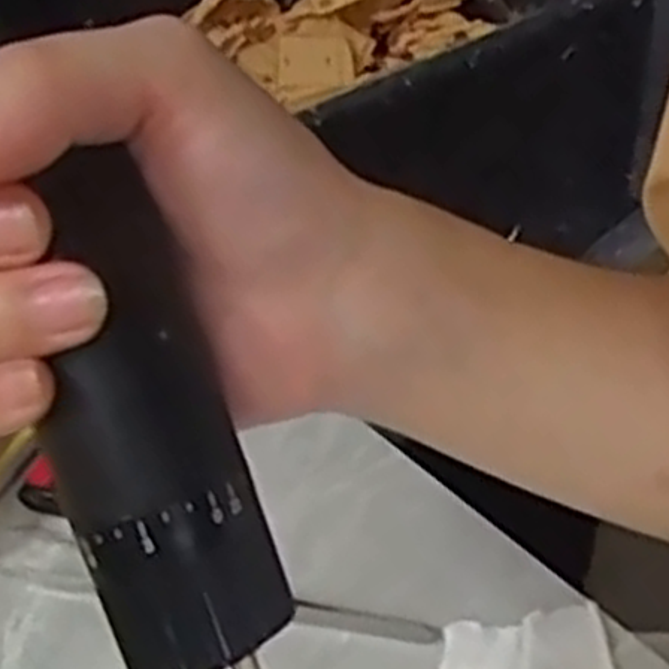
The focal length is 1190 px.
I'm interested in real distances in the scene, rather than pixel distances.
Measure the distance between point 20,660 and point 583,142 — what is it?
622 millimetres

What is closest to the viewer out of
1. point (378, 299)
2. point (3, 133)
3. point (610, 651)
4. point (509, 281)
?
point (3, 133)

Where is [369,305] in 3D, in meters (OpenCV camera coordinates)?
(0.007, -0.006, 0.238)

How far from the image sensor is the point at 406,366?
0.811 feet

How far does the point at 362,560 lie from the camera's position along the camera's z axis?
1.202ft

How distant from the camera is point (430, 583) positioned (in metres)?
0.360

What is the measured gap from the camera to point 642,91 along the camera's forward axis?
2.886ft

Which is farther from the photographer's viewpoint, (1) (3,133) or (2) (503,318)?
(2) (503,318)

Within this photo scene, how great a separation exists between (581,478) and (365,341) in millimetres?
80

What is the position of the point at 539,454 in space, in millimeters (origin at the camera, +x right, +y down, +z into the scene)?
(47, 27, 280)

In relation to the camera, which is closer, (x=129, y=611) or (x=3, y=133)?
(x=3, y=133)

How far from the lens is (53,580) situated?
1.214 feet

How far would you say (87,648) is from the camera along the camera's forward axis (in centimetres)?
35.3

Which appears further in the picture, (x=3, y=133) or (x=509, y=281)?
(x=509, y=281)

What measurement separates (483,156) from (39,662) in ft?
1.766

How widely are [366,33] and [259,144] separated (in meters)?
0.853

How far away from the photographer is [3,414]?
0.698ft

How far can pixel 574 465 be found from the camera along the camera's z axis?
28.6 cm

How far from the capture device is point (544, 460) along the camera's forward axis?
0.928 feet

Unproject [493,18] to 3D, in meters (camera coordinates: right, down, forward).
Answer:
(0.132, -0.261, 0.964)

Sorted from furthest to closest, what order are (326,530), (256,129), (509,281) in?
(326,530)
(509,281)
(256,129)

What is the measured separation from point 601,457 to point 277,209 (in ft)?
0.361

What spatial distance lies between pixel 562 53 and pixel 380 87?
0.152 metres
